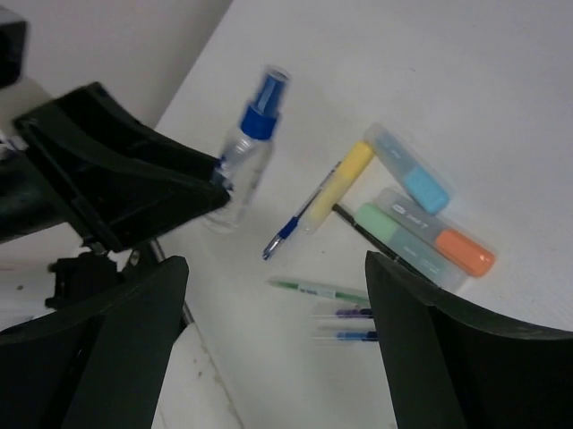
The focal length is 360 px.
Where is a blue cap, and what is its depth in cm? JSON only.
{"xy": [260, 121], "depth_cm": 20.8}
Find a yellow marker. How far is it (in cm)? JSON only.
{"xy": [361, 154], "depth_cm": 36.6}
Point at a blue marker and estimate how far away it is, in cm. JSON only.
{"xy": [406, 170], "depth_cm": 33.1}
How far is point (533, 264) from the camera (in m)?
0.27
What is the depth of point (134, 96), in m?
0.67
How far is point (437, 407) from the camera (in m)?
0.08
